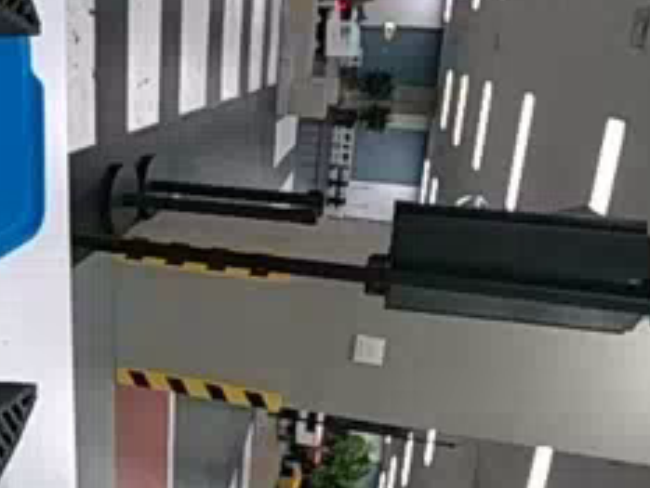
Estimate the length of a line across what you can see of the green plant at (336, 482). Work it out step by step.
Actual span ≈ 75.3 cm
Edge pixels: (314, 478), (358, 486)
Apparent span = √((358 - 314)² + (486 - 478)²) = 45 px
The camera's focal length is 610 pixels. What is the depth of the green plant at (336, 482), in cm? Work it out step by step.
Depth = focal length × actual span / apparent span = 610 × 75.3 / 45 = 1020.7 cm
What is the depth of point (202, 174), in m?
4.058
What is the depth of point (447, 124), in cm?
1013.7
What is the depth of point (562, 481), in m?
4.189
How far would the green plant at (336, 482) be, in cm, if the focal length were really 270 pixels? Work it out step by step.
Depth = focal length × actual span / apparent span = 270 × 75.3 / 45 = 451.8 cm
